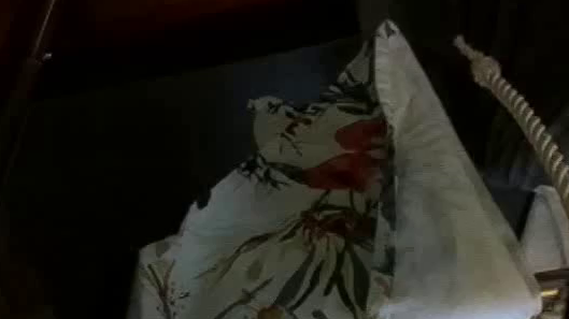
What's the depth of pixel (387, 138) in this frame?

23.2 inches

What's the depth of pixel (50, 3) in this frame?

38.6 inches

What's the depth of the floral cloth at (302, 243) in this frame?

20.6 inches

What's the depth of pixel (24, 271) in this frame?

44.9 inches

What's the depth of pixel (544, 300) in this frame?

18.6 inches

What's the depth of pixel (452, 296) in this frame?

18.5 inches

